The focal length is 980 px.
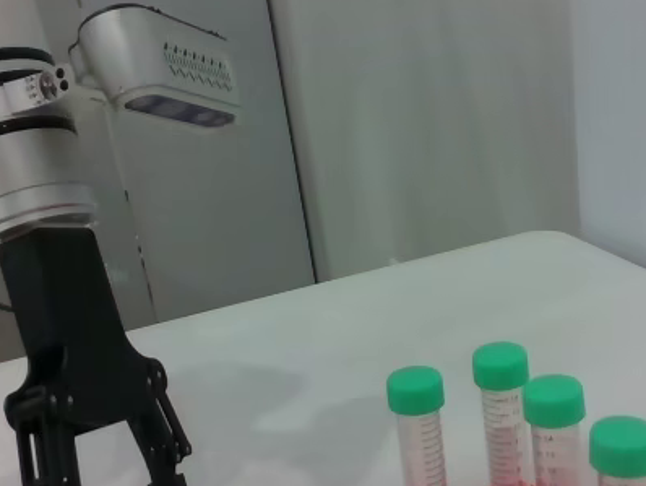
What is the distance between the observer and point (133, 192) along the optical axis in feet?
6.580

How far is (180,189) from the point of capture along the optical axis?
2029 mm

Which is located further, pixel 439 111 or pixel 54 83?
pixel 439 111

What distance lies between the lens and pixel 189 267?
6.858ft

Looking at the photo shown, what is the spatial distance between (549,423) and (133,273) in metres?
1.845

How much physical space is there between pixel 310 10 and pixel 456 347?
47.70 inches

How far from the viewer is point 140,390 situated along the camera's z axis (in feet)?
1.529

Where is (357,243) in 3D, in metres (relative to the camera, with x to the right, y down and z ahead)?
(0.066, 0.000, 1.849)

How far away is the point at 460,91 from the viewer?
1.327m

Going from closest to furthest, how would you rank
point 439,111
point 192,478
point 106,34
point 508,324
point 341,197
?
1. point 106,34
2. point 192,478
3. point 508,324
4. point 439,111
5. point 341,197

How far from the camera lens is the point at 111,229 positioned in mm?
2022

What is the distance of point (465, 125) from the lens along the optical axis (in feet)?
4.382

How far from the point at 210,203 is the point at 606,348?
1.491 metres

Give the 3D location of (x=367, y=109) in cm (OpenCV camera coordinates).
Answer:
(7.5, -22.2, 164.3)

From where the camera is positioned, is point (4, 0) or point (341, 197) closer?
point (4, 0)

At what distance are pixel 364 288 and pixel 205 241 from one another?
4.308 feet

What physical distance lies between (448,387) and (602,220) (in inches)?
10.41

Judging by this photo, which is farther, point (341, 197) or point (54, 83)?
point (341, 197)

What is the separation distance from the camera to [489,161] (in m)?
1.294

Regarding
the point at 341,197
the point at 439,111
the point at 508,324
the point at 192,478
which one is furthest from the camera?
the point at 341,197

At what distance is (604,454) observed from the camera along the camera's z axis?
0.824ft

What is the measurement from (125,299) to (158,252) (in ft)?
0.398

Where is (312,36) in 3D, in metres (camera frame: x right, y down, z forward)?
(-0.019, -0.374, 1.797)
